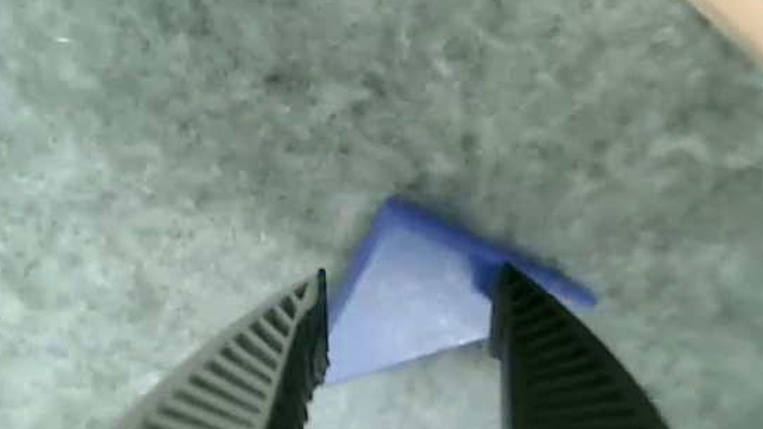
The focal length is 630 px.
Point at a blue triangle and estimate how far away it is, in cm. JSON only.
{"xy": [415, 282], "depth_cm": 12.3}
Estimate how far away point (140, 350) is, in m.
0.141
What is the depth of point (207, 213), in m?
0.127
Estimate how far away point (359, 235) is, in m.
0.128
